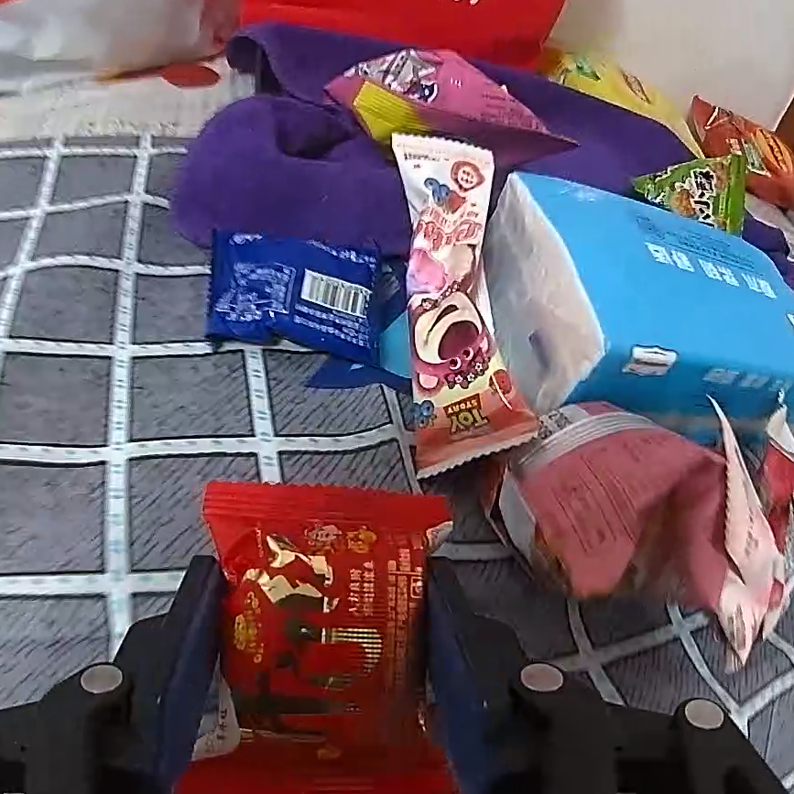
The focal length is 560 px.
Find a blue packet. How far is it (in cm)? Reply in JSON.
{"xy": [300, 289], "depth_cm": 17.9}
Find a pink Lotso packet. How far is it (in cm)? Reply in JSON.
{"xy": [468, 406], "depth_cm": 15.3}
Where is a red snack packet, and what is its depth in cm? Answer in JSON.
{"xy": [320, 662], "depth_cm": 9.7}
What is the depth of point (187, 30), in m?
0.303
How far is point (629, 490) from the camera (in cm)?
11.5
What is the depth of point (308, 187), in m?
0.187
